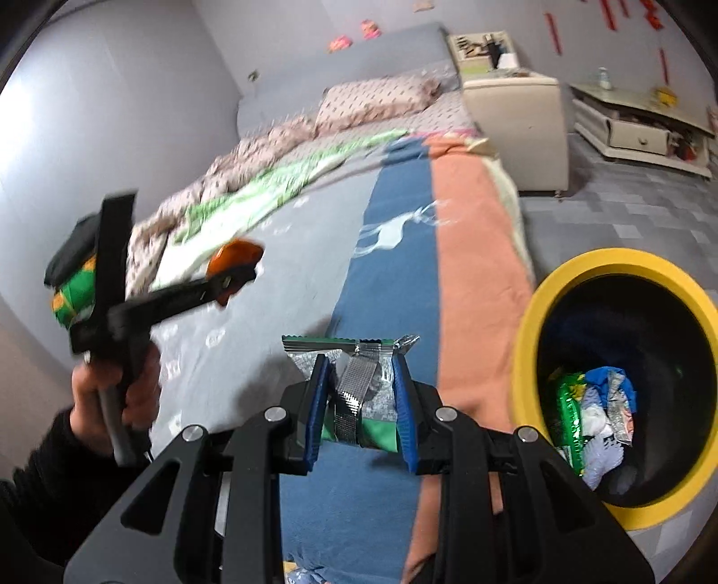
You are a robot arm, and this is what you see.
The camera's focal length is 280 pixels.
Prompt: Distance, the surface at 196,198 to the peel near 234,256?
Response: 136.3 cm

Prompt: Distance, the surface at 314,92 to the yellow-rimmed bin near 530,333?
Response: 226.0 cm

Prompt: Distance, the surface at 155,246 to the surface at 526,154?
Response: 169.4 cm

Prompt: Distance, the surface at 472,249 to the surface at 319,234?
Response: 30.2 cm

Prompt: Which is nearer to us in this shot, the yellow-rimmed bin near 530,333 or the peel near 234,256?
Response: the yellow-rimmed bin

